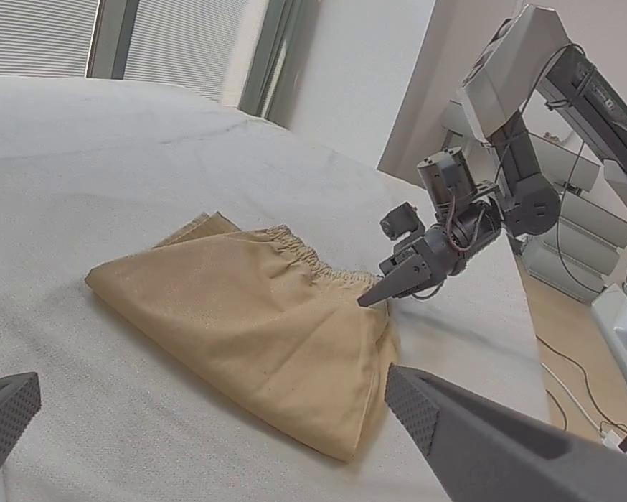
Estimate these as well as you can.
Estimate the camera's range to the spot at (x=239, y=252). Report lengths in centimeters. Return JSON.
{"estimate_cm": 39.3}
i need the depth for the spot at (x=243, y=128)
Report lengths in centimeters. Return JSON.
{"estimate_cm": 111.7}
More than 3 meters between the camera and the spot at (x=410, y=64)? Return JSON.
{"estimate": false}
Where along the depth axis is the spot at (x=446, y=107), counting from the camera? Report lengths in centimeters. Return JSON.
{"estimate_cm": 246.0}
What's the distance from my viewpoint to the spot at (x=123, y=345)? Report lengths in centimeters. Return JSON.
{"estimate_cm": 26.1}
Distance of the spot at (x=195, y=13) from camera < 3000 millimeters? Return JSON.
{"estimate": true}
